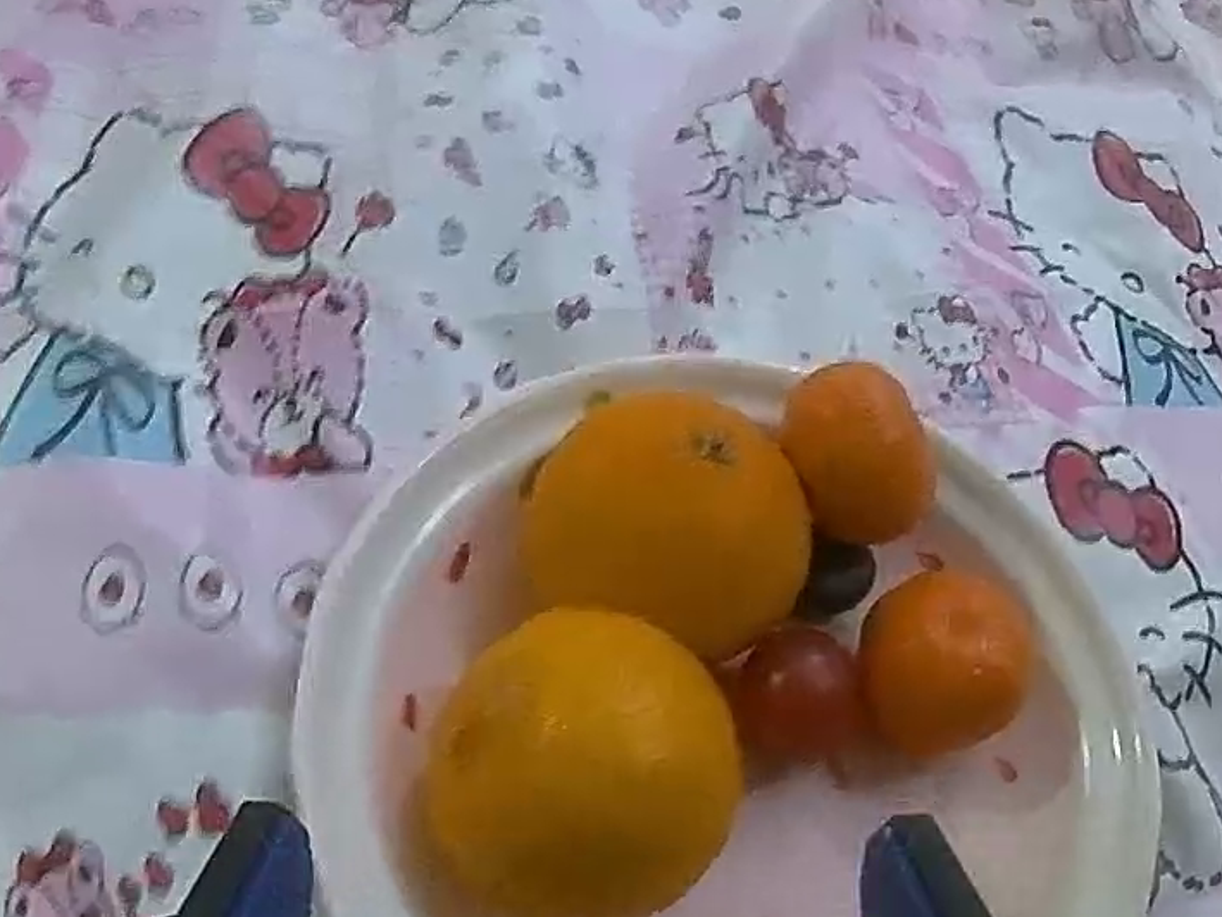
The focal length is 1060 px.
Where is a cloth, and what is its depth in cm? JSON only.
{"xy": [750, 23], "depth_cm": 35.5}
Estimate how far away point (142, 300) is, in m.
0.256
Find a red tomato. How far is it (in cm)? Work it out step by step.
Pixel: (797, 690)
Opposite edges: (773, 632), (821, 764)
Size in pixels = sqrt((821 - 773)^2 + (764 - 632)^2) = 140 px
True size ≈ 3.2 cm
Distance = focal length * true size / size in pixels = 1060 * 3.2 / 140 = 24.2 cm
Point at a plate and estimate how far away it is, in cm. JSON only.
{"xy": [1112, 833], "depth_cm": 22.4}
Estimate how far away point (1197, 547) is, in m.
0.275
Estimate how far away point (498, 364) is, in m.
0.272
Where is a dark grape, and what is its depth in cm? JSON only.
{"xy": [836, 578], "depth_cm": 25.5}
